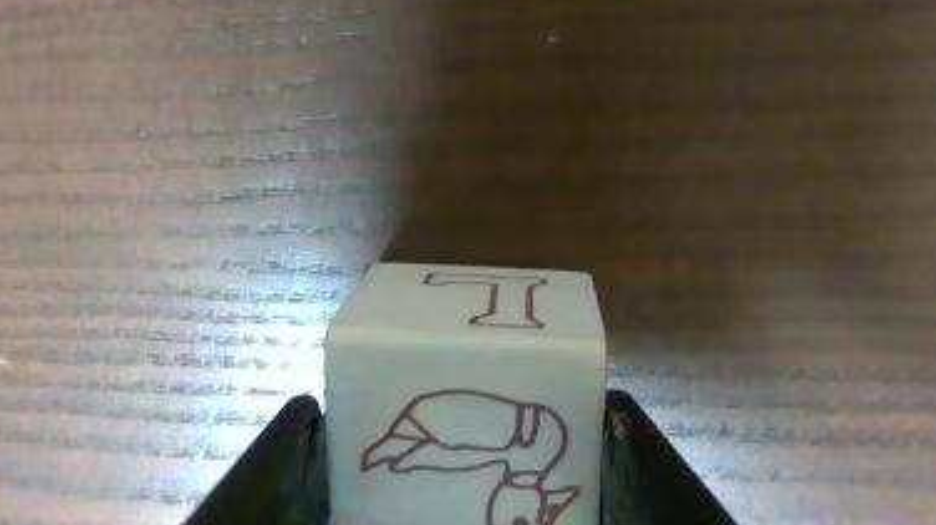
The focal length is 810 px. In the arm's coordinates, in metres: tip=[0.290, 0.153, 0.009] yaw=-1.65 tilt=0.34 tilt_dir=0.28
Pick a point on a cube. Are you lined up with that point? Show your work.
Cube: at (464, 391)
Where the gripper would land: (446, 469)
Error right in the image ≈ 0.003 m
Error up in the image ≈ 0.012 m
Image right, in the arm's axes = (cos(yaw), sin(yaw)) = (cos(-1.65), sin(-1.65)) = (-0.079, -0.997)
Image up, in the arm's axes = (-sin(yaw), cos(yaw)) = (0.997, -0.079)
Move = error right · image right + error up · image up = 0.003 · (-0.079, -0.997) + 0.012 · (0.997, -0.079) = (0.012, -0.004) m
New position = tip + move = (0.290, 0.153) + (0.012, -0.004) = (0.302, 0.149) m
Distance to move = √(0.012² + (-0.004)²) = 0.013 m
Lined up (within 0.02 m)? 0.013 < 0.02, so yes
